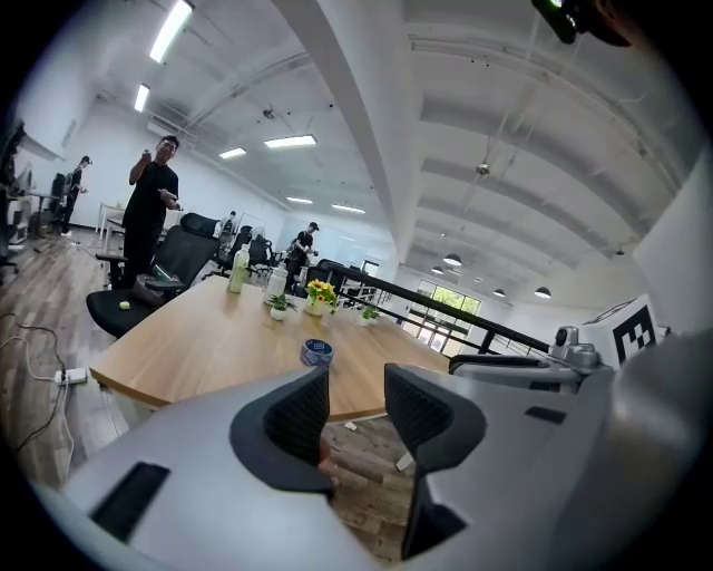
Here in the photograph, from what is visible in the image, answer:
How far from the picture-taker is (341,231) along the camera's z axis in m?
5.871

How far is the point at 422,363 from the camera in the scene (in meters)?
0.660

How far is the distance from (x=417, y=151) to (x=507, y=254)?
178.23 inches

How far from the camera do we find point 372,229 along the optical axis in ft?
18.477

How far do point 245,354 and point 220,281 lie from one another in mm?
569

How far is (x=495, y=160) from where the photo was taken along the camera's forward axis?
2018 millimetres

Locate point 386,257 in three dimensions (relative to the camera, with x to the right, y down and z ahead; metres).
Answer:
(0.963, -0.992, 5.653)

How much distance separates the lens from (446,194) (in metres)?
3.583

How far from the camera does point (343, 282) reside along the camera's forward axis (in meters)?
1.572

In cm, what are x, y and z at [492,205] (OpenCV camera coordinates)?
(323.2, -192.4, 316.2)

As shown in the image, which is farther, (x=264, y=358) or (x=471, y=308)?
(x=471, y=308)

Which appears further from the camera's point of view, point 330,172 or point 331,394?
point 330,172

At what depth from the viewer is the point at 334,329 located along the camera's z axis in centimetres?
71.1

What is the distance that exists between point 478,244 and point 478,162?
3.155m

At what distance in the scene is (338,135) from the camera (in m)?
2.664

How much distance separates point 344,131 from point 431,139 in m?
1.608

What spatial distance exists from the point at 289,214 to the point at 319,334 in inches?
263.86

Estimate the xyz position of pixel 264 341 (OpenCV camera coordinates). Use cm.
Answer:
(-26.3, 15.7, 42.6)

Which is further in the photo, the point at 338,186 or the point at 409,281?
the point at 409,281

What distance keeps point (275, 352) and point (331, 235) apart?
231.80 inches

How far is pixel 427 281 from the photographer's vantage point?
5.988 m

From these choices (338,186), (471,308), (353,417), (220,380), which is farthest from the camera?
(471,308)

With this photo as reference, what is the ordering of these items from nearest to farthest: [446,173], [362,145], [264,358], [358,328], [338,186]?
1. [264,358]
2. [358,328]
3. [362,145]
4. [446,173]
5. [338,186]
